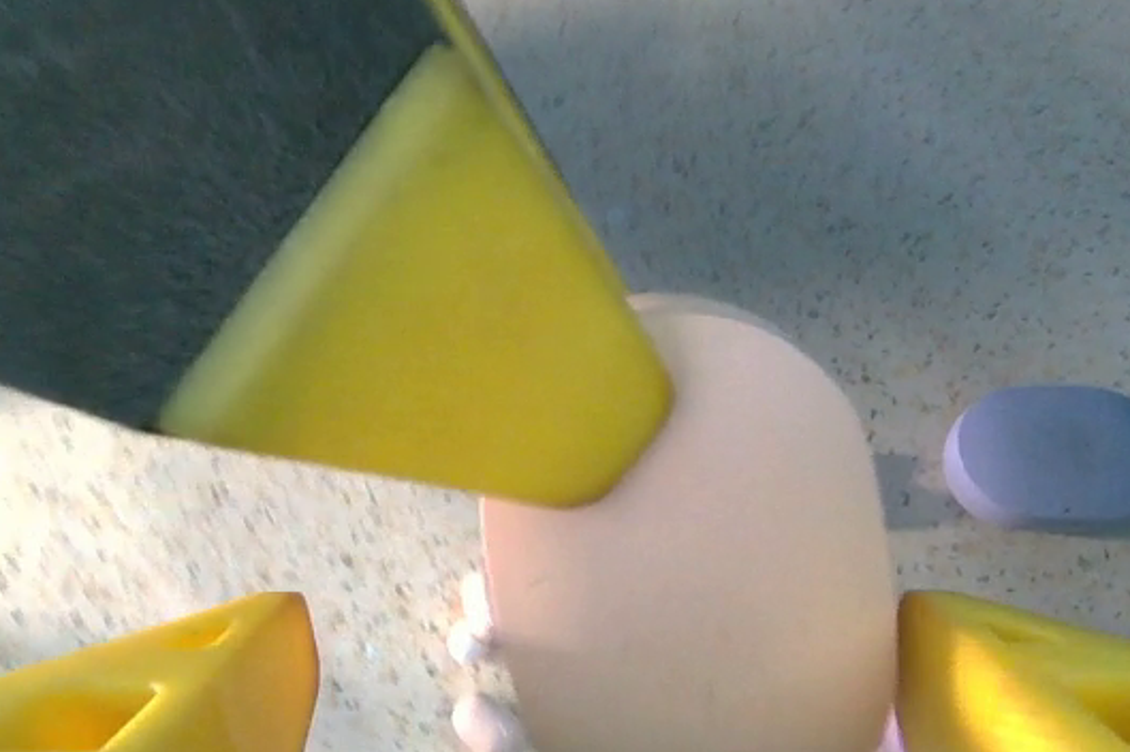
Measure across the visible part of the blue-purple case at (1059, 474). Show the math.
Actual size ≈ 4.2 cm
Opposite edges: (1058, 529), (1063, 384)
Size in pixels = √((1063 − 1058)² + (529 − 384)²) = 145 px
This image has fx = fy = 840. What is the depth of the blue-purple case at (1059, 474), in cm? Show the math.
Distance = focal length × actual size / size in pixels = 840 × 4.2 / 145 = 24.3 cm
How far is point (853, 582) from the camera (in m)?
0.081
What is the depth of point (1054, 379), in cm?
27.2
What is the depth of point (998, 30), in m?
0.342
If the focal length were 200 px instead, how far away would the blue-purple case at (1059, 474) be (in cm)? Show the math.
Distance = focal length × actual size / size in pixels = 200 × 4.2 / 145 = 5.8 cm
